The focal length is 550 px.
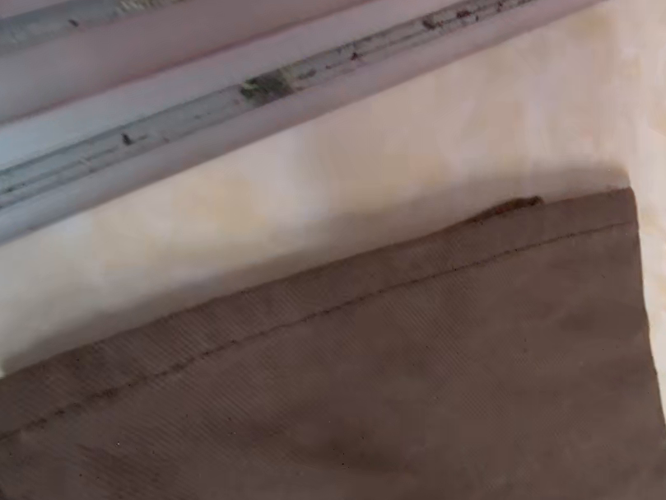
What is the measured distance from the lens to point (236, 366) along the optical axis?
181 mm

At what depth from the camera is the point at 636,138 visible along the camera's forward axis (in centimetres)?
21.9

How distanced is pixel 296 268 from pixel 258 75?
0.203ft

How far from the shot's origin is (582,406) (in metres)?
0.219

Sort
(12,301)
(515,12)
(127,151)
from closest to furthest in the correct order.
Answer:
(12,301) → (127,151) → (515,12)

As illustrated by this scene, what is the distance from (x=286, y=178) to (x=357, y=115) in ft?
0.098

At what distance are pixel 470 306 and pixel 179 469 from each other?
10.1 cm

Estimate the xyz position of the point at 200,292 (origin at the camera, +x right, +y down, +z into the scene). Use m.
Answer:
(-0.035, 0.012, 0.182)

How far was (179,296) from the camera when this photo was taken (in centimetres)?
18.0

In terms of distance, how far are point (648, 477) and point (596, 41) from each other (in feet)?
0.629

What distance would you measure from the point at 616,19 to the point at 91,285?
0.675 feet

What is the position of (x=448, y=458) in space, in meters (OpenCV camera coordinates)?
(0.042, 0.072, 0.201)

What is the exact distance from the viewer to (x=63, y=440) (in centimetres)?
17.1

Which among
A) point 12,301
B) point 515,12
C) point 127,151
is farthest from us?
point 515,12

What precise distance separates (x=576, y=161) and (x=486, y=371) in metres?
0.088

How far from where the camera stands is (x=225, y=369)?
0.180 m

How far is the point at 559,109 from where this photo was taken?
0.208 metres

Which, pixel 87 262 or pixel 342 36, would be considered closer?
pixel 87 262

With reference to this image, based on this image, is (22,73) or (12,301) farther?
(22,73)

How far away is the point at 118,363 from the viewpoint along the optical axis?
0.174m

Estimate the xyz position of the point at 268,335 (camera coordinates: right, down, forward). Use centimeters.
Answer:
(-1.7, 2.4, 18.3)

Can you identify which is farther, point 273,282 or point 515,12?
point 515,12

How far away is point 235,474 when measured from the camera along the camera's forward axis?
184 millimetres
